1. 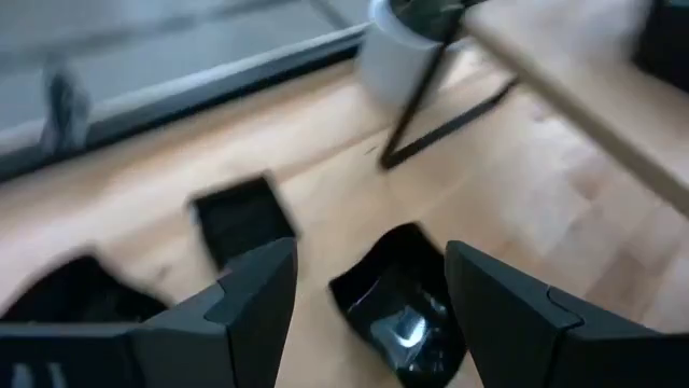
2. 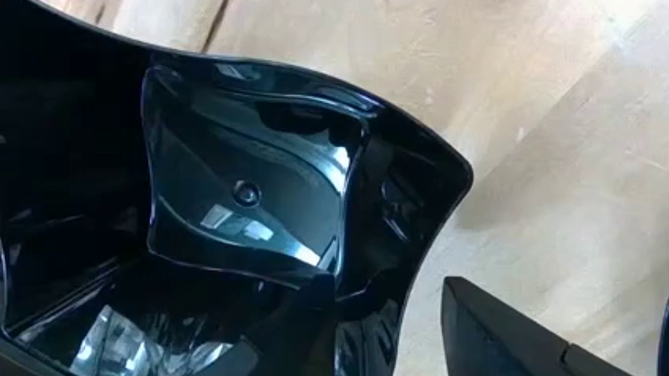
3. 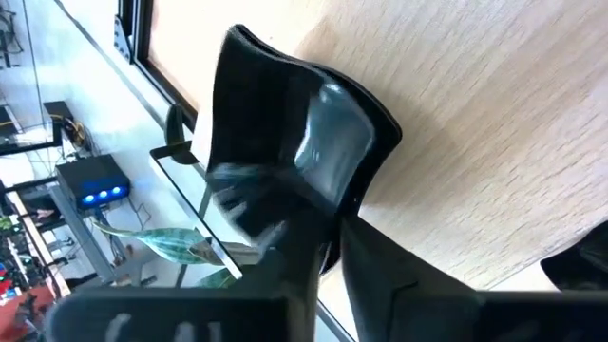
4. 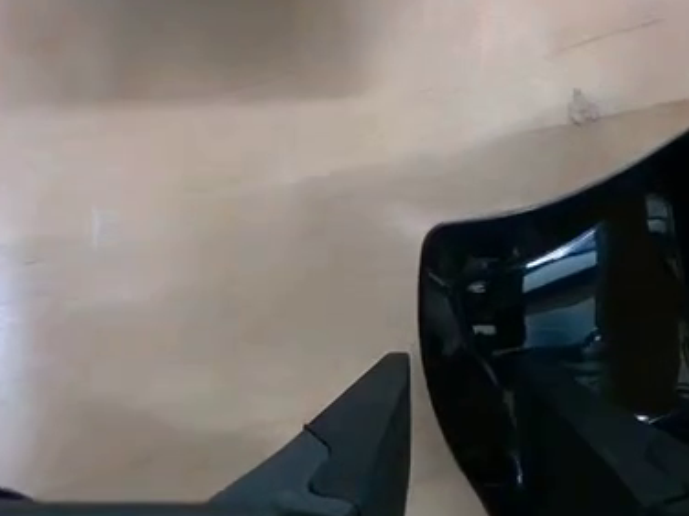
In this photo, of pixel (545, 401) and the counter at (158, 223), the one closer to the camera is pixel (545, 401).
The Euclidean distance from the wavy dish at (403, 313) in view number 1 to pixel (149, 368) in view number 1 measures 23.2 centimeters.
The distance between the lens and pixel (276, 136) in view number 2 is 11.6 centimeters.
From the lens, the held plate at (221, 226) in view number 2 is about 13.0 centimeters away.
